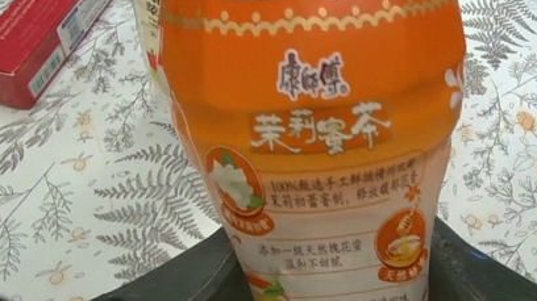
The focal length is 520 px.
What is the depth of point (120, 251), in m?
0.368
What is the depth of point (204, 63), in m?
0.077
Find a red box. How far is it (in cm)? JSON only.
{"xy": [24, 49], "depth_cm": 38.6}
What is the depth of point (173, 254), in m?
0.374
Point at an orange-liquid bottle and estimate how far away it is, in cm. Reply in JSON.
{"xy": [313, 40], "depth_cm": 7.3}
